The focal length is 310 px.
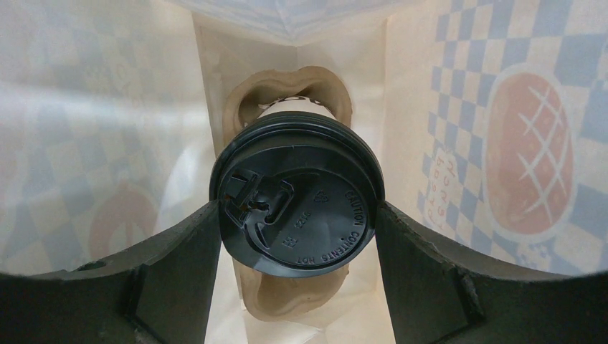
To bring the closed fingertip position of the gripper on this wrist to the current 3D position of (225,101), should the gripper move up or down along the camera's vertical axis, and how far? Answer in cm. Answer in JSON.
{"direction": "up", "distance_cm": 7.6}

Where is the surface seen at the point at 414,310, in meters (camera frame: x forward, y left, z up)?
(0.096, -0.035, -0.043)

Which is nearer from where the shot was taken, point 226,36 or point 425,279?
point 425,279

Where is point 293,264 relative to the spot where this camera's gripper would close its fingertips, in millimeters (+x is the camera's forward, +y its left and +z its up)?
(9, 3, -30)

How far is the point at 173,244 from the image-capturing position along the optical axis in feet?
0.300

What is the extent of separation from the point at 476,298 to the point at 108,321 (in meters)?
0.074

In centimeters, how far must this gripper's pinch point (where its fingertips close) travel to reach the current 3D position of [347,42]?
15.8

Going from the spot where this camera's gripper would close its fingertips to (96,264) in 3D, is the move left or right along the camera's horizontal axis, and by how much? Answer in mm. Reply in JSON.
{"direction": "left", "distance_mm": 50}

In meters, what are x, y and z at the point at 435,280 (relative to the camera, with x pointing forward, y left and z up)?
(0.081, -0.035, -0.028)

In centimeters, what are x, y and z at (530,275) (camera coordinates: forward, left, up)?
(6.3, -4.7, -2.1)

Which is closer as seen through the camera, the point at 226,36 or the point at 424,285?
the point at 424,285

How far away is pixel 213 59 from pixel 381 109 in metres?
0.144

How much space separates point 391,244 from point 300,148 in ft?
0.177

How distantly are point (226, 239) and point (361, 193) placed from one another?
68 millimetres

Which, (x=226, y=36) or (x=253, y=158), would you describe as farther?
(x=226, y=36)

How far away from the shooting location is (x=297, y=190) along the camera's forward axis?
0.466 feet

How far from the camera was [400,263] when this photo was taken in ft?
0.358

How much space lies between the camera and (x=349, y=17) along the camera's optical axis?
0.235m

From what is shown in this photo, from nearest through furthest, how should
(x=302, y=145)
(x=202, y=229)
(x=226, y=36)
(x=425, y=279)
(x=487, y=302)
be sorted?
(x=487, y=302), (x=425, y=279), (x=202, y=229), (x=302, y=145), (x=226, y=36)

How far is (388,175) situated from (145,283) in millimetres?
222

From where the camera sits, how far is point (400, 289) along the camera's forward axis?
4.31 inches

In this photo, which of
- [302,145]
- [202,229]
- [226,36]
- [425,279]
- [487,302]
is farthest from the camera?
[226,36]

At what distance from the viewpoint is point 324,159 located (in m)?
0.137

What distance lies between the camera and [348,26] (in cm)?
23.9

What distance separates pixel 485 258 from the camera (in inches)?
3.21

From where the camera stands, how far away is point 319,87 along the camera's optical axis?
240mm

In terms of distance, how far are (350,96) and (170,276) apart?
0.214 m
